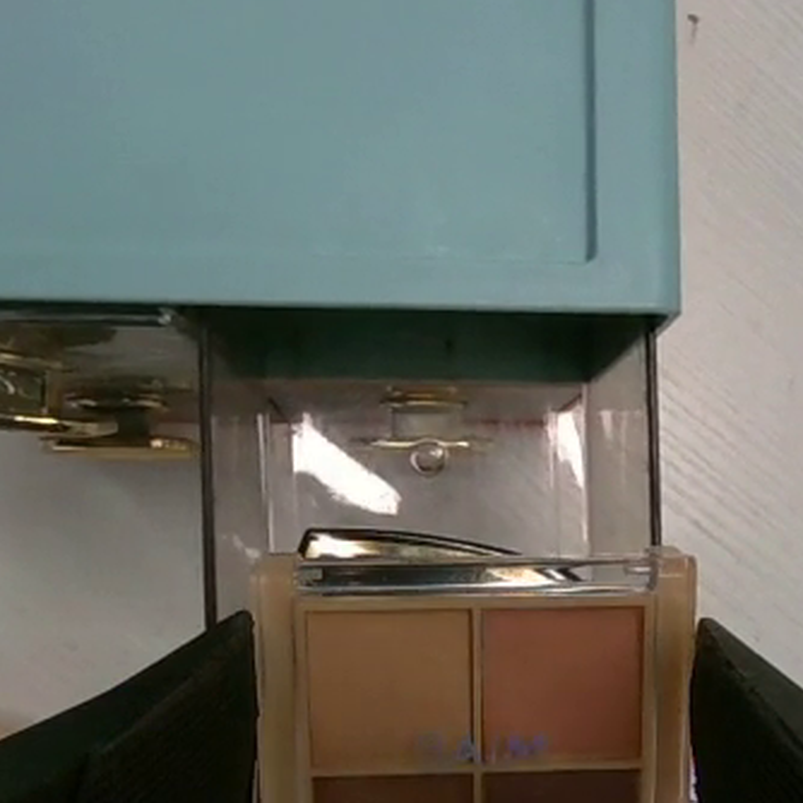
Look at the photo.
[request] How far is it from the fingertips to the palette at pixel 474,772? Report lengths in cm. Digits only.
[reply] 2.1
